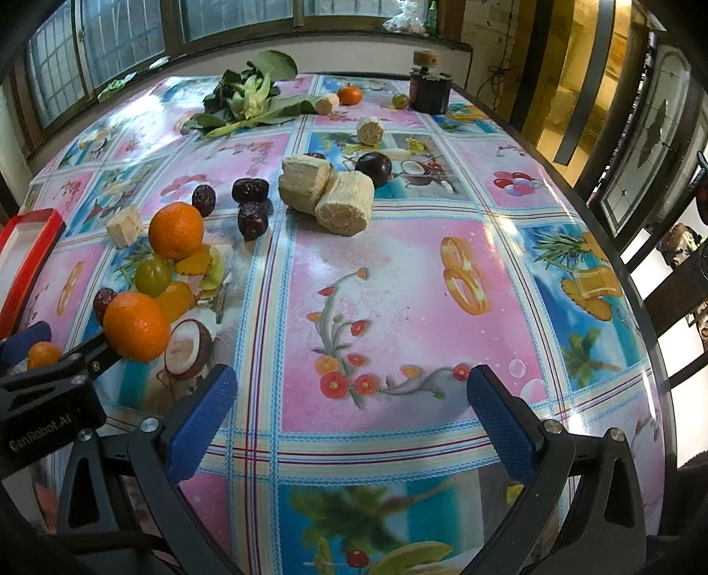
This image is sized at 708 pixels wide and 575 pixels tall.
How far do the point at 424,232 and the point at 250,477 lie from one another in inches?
5.88

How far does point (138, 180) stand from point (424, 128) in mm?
305

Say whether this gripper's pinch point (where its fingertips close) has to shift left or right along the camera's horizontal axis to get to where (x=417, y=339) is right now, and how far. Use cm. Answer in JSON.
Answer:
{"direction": "right", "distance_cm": 2.8}

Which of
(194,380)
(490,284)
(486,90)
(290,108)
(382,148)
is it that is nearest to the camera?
(194,380)

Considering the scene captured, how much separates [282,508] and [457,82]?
4.506 feet

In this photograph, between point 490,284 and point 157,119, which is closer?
point 490,284

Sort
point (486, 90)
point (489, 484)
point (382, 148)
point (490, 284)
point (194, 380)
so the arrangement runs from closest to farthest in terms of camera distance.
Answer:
point (489, 484) < point (194, 380) < point (490, 284) < point (382, 148) < point (486, 90)

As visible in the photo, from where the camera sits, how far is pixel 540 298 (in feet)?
0.41

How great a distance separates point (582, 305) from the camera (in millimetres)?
122

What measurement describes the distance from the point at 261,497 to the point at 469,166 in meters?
0.26

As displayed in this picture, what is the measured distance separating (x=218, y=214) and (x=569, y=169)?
1.41 metres

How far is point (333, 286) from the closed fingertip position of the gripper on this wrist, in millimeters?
40

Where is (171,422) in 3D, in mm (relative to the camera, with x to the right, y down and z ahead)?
(-53, 39, 61)

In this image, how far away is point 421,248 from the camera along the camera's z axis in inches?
5.67

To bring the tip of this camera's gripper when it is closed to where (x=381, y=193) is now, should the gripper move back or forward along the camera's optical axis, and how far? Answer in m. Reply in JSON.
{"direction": "forward", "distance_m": 0.042}

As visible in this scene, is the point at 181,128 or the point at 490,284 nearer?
the point at 490,284

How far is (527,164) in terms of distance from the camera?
202 mm

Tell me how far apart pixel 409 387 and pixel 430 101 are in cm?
32.7

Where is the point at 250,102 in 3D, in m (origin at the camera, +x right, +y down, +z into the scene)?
(-0.111, -0.209, 0.234)

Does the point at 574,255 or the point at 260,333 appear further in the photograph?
the point at 574,255

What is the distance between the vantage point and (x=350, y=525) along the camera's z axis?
0.07m

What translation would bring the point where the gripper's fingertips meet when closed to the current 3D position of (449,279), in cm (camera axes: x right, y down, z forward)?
(4.9, -4.3, 0.4)

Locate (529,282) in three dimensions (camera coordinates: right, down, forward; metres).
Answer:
(0.103, -0.005, 0.133)

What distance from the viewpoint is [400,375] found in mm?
106

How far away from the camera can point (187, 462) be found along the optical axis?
5.7 cm

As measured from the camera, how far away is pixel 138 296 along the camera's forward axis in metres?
0.09

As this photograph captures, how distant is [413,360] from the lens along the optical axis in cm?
10.9
